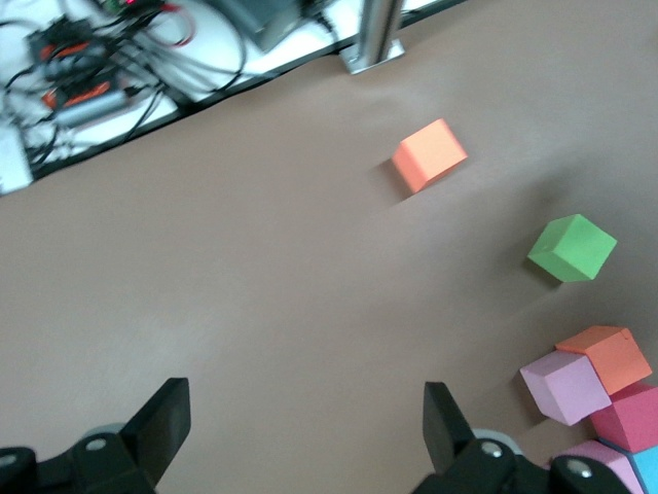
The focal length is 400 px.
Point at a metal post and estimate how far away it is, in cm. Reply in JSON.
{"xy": [374, 36], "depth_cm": 50.8}
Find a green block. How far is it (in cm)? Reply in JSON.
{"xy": [574, 247], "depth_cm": 48.8}
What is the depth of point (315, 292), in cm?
52.9
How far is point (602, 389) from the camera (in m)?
0.466
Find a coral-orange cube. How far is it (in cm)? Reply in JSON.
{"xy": [429, 154], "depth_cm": 49.4}
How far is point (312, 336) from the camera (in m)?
0.522
